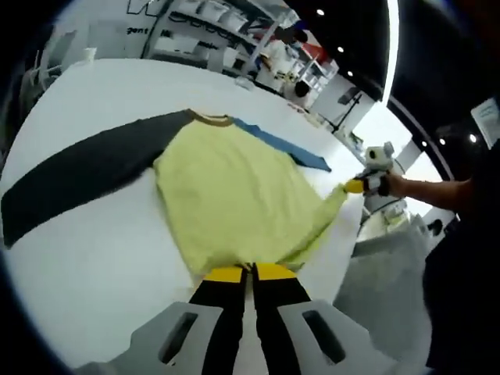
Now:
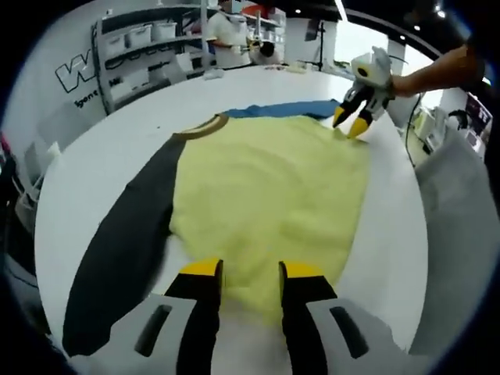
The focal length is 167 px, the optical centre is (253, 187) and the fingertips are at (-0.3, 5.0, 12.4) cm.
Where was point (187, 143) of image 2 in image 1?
[194, 121]
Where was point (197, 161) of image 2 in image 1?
[194, 136]
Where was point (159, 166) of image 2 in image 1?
[167, 123]
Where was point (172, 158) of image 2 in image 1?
[179, 123]
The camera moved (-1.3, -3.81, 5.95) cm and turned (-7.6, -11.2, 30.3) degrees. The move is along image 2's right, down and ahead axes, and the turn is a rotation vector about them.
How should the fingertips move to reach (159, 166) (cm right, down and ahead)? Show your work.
Match in image 1: (167, 123)
Lens distortion: too large to triangulate
Depth ~ 22.9 cm
Right of the camera ~ -14.6 cm
Down from the camera ~ -3.2 cm
From the fingertips = (right, down, depth) - fingertips = (-14.6, -3.2, 22.9) - (-0.3, 5.0, 12.4) = (-14.3, -8.2, 10.5) cm
Would closing now pinch that exact spot? no
